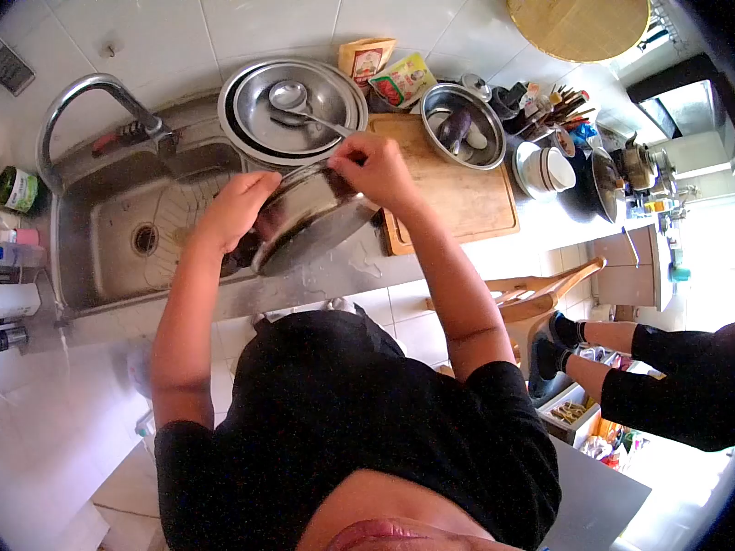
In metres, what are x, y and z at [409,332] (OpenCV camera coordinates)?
(0.236, 0.310, 1.516)

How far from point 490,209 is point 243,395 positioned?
691mm

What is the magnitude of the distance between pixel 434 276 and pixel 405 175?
0.132 m

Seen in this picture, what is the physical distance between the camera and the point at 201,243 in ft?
0.857

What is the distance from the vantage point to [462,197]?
634 millimetres

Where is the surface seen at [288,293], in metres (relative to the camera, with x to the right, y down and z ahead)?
(-0.164, 0.037, 0.567)

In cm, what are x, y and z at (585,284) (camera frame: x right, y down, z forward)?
(187.7, 5.5, 187.5)

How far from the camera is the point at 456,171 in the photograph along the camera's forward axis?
632 mm

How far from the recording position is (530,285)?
4.137 ft

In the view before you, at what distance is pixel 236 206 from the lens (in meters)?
0.269

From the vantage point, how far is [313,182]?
326 mm

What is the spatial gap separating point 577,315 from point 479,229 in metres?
2.111

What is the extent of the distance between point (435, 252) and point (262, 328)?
325 mm

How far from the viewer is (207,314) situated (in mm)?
295

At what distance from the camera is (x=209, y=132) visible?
20.35 inches

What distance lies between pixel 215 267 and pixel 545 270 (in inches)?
86.68

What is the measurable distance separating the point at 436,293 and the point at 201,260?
0.949 feet

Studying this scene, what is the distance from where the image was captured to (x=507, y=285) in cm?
140.8
